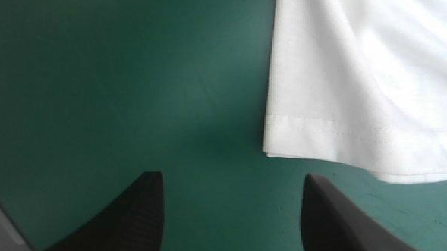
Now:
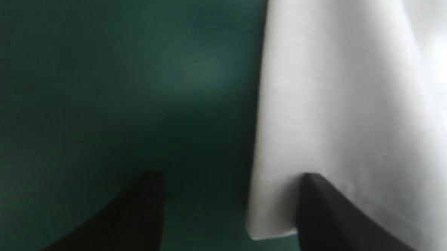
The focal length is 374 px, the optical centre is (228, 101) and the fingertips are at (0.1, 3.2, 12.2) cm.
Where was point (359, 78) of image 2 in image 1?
[327, 55]
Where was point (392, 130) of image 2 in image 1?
[346, 75]
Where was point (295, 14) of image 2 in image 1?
[289, 24]
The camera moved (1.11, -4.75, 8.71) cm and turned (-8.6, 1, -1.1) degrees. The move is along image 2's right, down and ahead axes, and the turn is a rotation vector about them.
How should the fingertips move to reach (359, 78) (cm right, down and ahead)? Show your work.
Same point in image 1: (327, 55)
Lens distortion: small
With the camera's turn undone = (327, 55) rotated by (8.6, -1, 1.1) degrees = (324, -1)
Parallax in y = -1 - 78 = -79 px
Pixels from centre = -1 - 101 = -102 px
Depth = (focal length * move down - pixels from centre * move ahead) / parallax = (374 * (-4.75) - (-102) * 8.71) / (-79) = (-1776.5 - (-888.42)) / (-79) = -888.08 / (-79) = 11.2 cm
Right of the camera = (x - centre x) * depth / focal length = (359 - 228) * 11.2 / 374 = 3.9 cm
Down from the camera = (y - centre y) * depth / focal length = (78 - 101) * 11.2 / 374 = -0.7 cm
Offset = (right, down, depth) - fingertips = (3.9, -0.7, 11.2) - (0.1, 3.2, 12.2) = (3.8, -3.9, -1.0) cm
Between the fingers? no
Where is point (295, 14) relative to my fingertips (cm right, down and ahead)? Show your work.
Same point in image 1: (289, 24)
Lens distortion: small
With the camera's turn undone = (289, 24) rotated by (8.6, -1, 1.1) degrees = (287, -35)
Parallax in y = -35 - 14 = -49 px
Pixels from centre = -35 - 101 = -136 px
Depth = (focal length * move down - pixels from centre * move ahead) / parallax = (374 * (-4.75) - (-136) * 8.71) / (-49) = (-1776.5 - (-1184.56)) / (-49) = -591.94 / (-49) = 12.1 cm
Right of the camera = (x - centre x) * depth / focal length = (295 - 228) * 12.1 / 374 = 2.2 cm
Down from the camera = (y - centre y) * depth / focal length = (14 - 101) * 12.1 / 374 = -2.8 cm
Offset = (right, down, depth) - fingertips = (2.2, -2.8, 12.1) - (0.1, 3.2, 12.2) = (2.1, -6.0, -0.1) cm
Between the fingers? no
